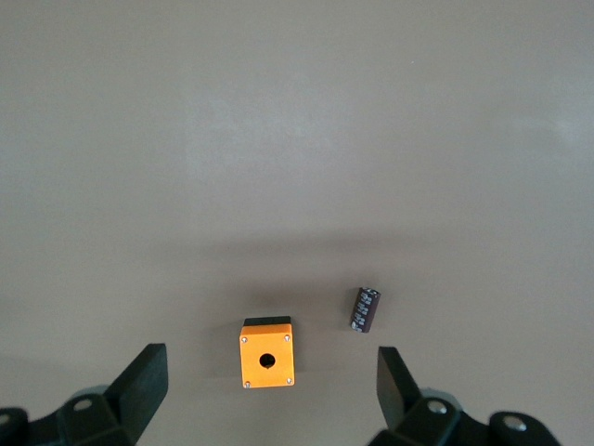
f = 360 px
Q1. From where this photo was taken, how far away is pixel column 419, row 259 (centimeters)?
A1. roughly 54.7 centimeters

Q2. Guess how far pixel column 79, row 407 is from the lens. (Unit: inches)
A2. roughly 4.1 inches

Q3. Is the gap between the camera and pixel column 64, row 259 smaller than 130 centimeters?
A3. yes

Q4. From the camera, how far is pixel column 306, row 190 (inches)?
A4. roughly 20.7 inches

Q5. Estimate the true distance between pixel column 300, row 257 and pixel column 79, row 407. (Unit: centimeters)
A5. roughly 44.0 centimeters

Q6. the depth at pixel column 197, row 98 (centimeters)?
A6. roughly 50.3 centimeters

